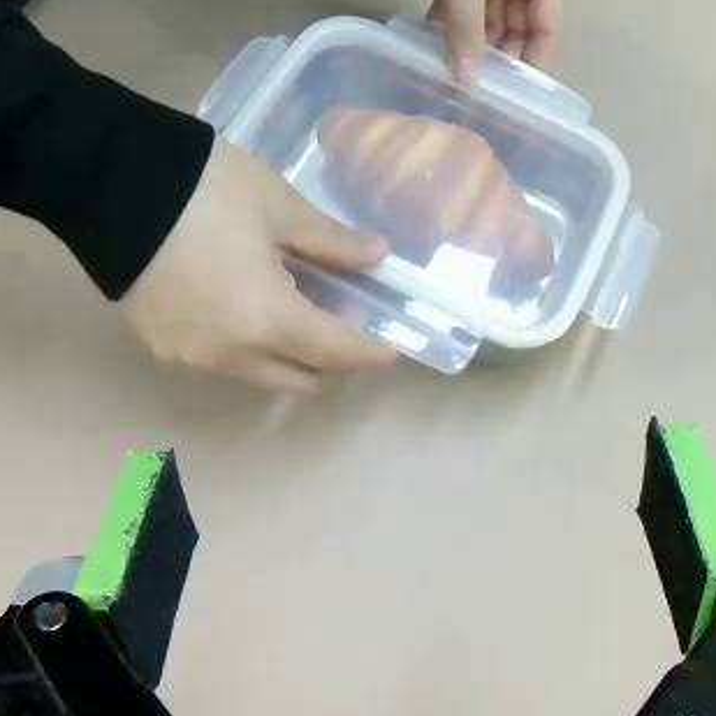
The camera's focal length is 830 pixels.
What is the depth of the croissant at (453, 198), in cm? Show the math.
Physical span ~ 12.2 cm
Opposite edges: (325, 154), (540, 228)
Span in the image = sqrt((540 - 325)**2 + (228 - 154)**2) = 227 px
Depth = focal length * physical span / span in the image = 830 * 12.2 / 227 = 44.6 cm
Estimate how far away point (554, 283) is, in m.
0.424
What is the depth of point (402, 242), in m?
0.424
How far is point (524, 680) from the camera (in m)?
0.363
